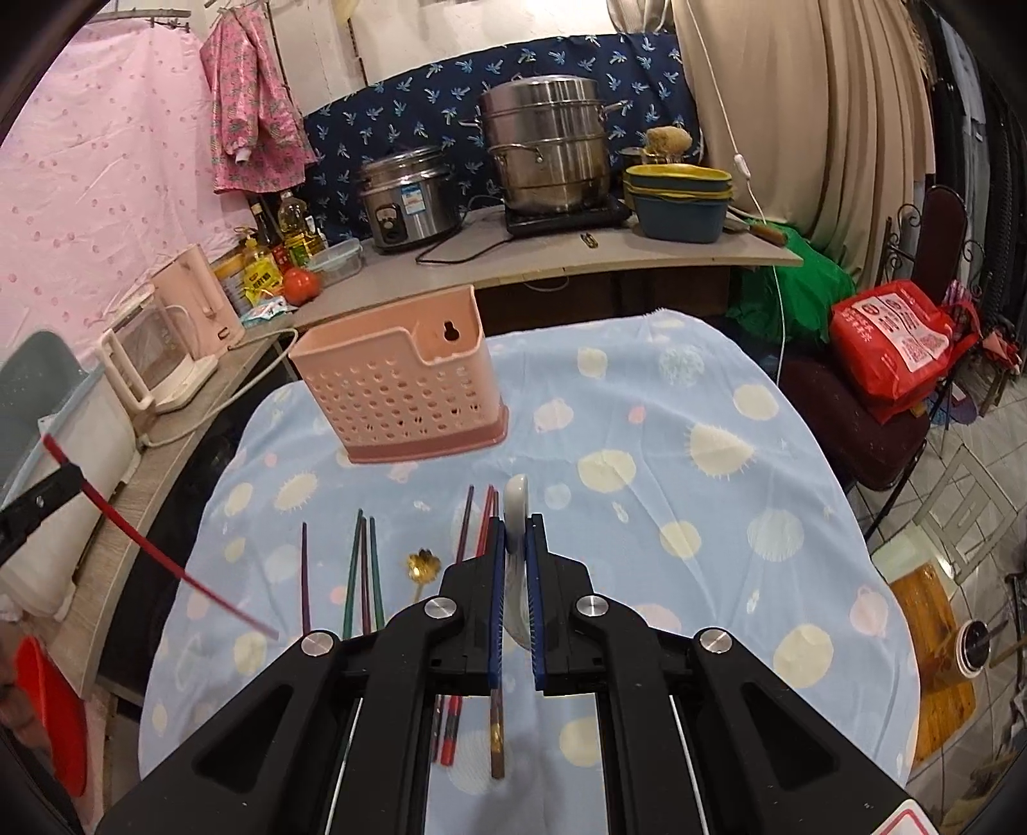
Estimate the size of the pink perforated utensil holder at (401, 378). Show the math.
Actual size ≈ 16.0 cm
Edges: (377, 307), (420, 458)
Size in pixels = √((420 − 377)² + (458 − 307)²) = 157 px
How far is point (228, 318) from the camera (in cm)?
65.3
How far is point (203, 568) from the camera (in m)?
0.340
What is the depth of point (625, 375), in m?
0.420
